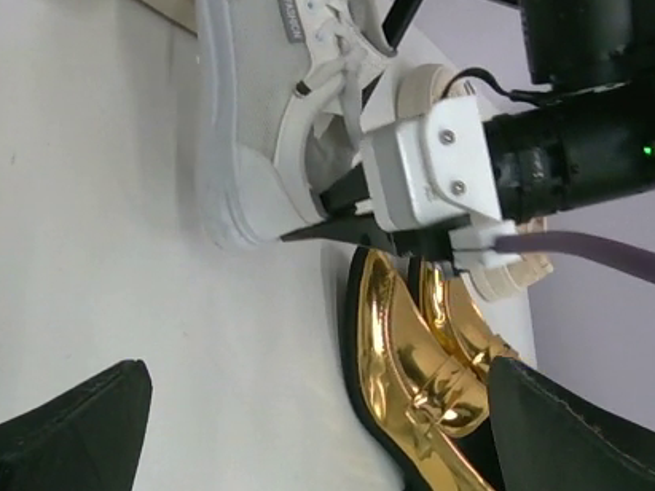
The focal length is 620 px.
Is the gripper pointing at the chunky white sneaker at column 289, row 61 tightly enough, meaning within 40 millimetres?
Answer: No
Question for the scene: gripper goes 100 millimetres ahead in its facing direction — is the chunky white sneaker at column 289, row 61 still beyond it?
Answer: Yes
